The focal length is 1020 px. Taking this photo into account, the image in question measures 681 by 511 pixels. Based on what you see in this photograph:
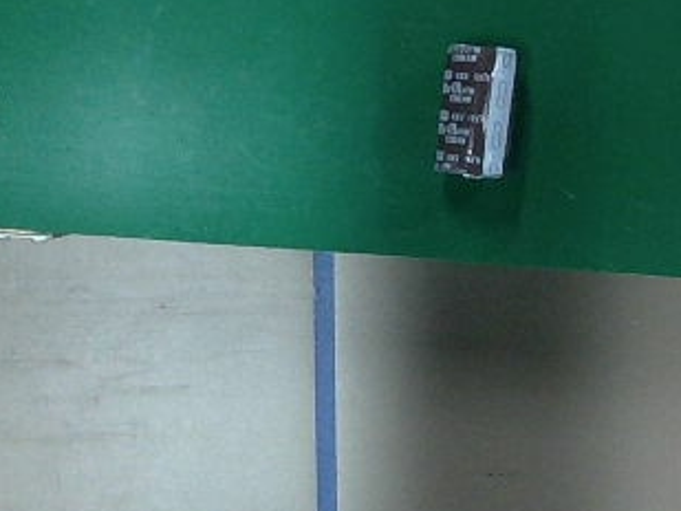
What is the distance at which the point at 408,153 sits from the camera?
0.423 m

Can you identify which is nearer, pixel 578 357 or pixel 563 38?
pixel 563 38

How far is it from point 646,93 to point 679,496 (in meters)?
0.214

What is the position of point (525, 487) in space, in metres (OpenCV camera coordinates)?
(0.092, 0.116, 0.511)

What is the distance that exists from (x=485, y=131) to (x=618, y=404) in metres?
0.182

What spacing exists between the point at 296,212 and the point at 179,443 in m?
0.155

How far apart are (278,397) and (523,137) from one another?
184mm

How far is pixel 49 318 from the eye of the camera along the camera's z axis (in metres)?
0.511

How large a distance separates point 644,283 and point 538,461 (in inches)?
4.06

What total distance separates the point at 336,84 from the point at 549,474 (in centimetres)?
22.7

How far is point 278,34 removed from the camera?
42.1cm

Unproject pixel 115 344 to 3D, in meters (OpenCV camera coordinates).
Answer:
(-0.109, 0.043, 0.511)

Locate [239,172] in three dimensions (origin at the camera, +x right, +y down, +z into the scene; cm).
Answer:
(-4.2, -3.4, 42.6)

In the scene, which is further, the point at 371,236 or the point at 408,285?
the point at 408,285

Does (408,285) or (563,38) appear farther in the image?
(408,285)

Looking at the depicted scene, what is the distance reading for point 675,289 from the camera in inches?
19.55

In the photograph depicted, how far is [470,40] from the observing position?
418 mm

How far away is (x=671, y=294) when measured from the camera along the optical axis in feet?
1.630

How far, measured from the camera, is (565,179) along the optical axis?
421mm

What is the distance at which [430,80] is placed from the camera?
0.420 meters

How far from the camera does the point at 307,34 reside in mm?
420
